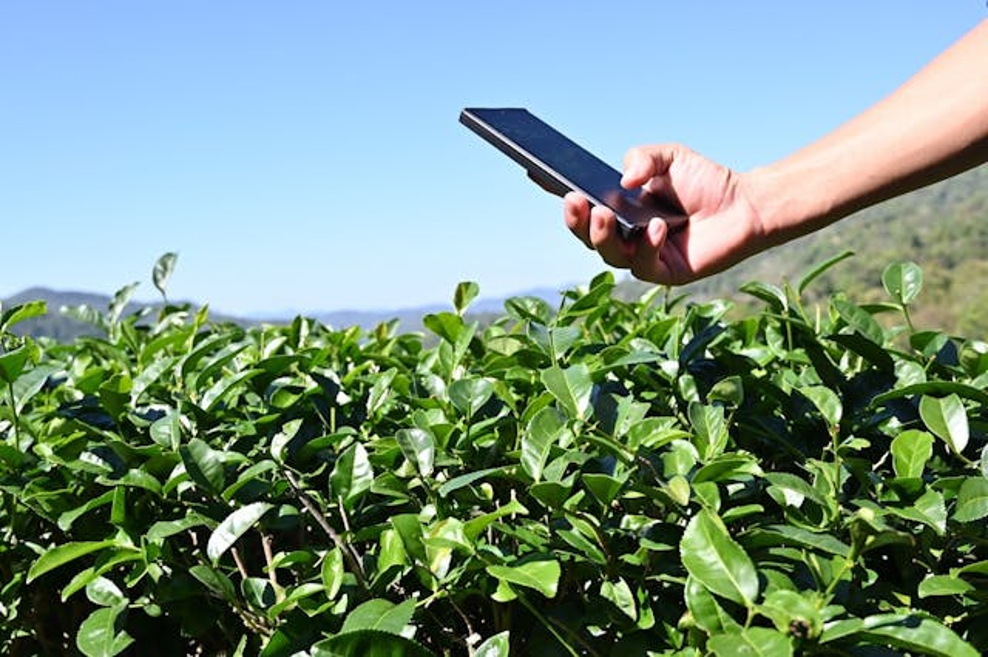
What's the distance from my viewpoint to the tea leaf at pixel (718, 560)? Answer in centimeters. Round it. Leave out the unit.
82
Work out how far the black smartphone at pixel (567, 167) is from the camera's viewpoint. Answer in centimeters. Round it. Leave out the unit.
109
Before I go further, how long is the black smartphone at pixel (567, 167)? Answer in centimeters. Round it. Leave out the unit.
16
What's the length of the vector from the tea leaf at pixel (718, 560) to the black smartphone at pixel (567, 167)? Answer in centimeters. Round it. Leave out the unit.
35
